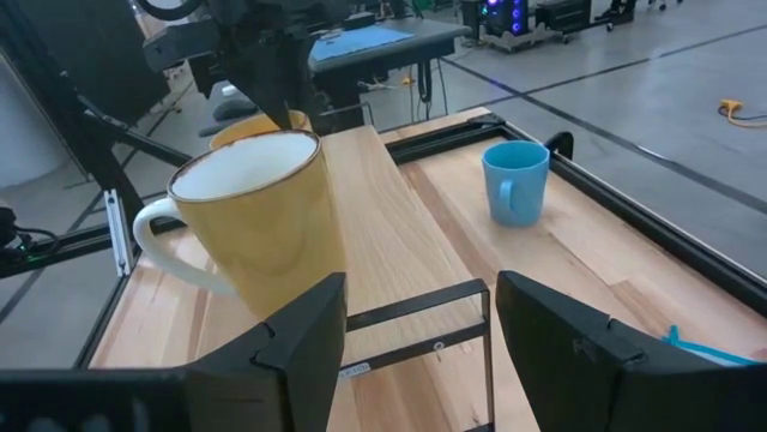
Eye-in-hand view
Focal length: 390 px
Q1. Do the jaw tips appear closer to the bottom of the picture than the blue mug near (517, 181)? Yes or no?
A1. yes

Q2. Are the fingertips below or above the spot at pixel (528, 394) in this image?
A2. above

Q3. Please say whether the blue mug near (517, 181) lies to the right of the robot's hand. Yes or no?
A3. yes

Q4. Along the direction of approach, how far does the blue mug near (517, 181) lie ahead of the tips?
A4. ~39 centimeters

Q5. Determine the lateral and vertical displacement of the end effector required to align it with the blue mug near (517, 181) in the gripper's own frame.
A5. right by 16 centimeters and down by 8 centimeters

